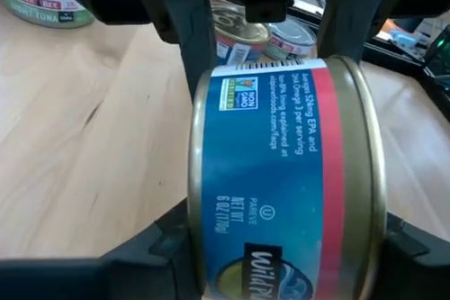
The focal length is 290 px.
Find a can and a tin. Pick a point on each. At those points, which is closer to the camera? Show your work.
Can: at (287, 215), depth: about 7.4 cm
Tin: at (48, 8), depth: about 28.2 cm
Comparison: 7.4 < 28.2
Closer: can
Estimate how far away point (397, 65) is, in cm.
53.2
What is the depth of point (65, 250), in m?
0.16
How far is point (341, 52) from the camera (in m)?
0.12
